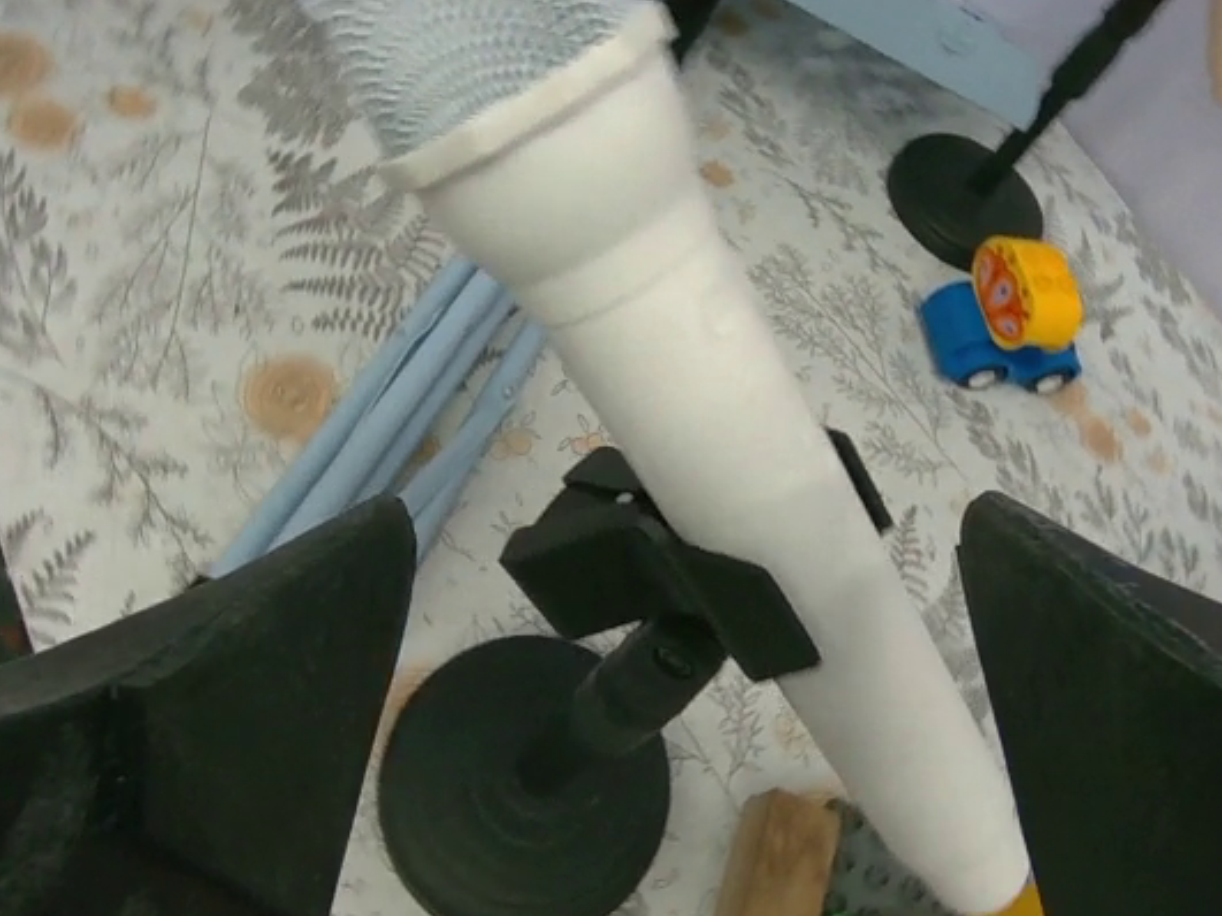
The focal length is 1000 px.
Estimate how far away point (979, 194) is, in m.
0.630
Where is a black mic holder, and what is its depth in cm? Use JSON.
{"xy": [963, 194], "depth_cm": 62.8}
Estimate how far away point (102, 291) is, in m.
0.417
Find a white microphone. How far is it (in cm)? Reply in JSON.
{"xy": [500, 33], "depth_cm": 13.1}
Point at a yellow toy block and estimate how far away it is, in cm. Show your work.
Location: (1022, 279)
Opposite edges: (1027, 240), (1027, 346)
Size in pixels = 346 - 240 = 106 px
Physical size ~ 5.8 cm
Distance from the camera = focal length * physical size / size in pixels = 1000 * 5.8 / 106 = 54.7 cm
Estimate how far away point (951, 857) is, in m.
0.211
